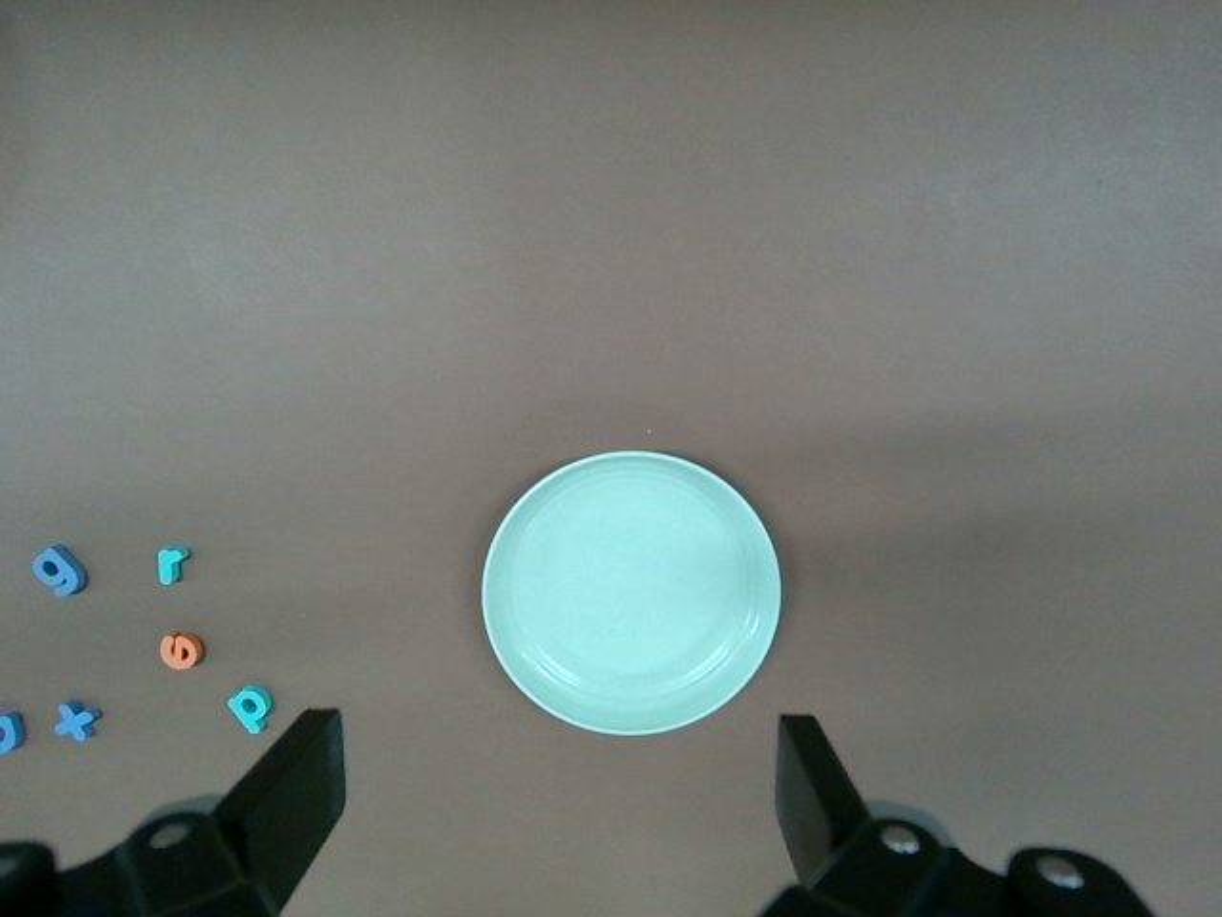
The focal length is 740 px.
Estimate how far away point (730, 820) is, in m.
0.543
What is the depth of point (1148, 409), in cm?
48.6
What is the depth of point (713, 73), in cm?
45.1
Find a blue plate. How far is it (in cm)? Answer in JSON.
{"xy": [634, 572], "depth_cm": 50.8}
